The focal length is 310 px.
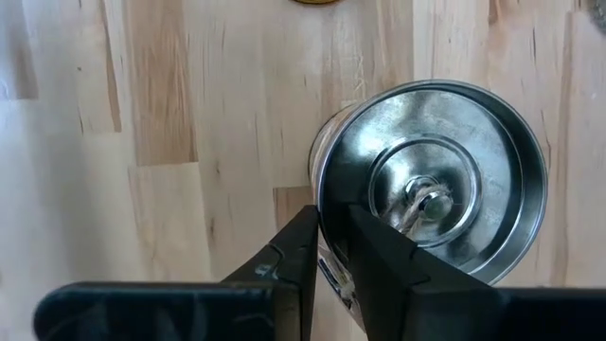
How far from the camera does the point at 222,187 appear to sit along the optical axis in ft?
0.522

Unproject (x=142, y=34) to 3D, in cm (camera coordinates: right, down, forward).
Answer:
(-7.7, -6.5, 14.3)

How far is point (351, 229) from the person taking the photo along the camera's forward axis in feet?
0.315

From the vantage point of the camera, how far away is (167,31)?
14.3 centimetres

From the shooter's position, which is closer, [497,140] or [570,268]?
[497,140]

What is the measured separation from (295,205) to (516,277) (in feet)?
0.431

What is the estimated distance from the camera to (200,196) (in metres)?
0.160

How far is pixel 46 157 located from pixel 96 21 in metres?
0.073

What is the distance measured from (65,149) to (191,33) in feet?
0.288

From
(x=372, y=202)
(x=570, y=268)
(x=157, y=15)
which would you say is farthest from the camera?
(x=570, y=268)

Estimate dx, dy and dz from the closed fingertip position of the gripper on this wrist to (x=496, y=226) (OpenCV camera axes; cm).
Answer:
(6.1, 0.1, 0.3)

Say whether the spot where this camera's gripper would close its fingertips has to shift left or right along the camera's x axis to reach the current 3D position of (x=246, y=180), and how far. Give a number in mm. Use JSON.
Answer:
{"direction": "left", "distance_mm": 40}

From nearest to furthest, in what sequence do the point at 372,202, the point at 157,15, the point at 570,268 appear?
1. the point at 372,202
2. the point at 157,15
3. the point at 570,268

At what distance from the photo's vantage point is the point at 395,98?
0.355 feet

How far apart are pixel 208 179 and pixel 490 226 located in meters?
0.128

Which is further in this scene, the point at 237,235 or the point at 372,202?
the point at 237,235

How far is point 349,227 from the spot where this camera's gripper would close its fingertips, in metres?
0.012

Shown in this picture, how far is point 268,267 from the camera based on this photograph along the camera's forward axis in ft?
0.212

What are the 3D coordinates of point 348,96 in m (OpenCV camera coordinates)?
(0.021, -0.038, 0.149)

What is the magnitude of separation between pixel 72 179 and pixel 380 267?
0.165 metres

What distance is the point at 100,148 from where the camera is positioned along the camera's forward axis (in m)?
0.155

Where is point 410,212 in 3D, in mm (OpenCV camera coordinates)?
(36, 13, 104)

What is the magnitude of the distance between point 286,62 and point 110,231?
0.129 m

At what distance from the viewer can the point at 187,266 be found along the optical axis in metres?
0.169

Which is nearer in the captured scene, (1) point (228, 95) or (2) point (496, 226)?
(2) point (496, 226)

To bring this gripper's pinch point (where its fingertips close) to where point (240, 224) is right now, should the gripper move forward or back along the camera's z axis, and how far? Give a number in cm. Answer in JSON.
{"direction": "forward", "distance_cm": 5.4}

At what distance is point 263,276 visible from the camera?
61mm
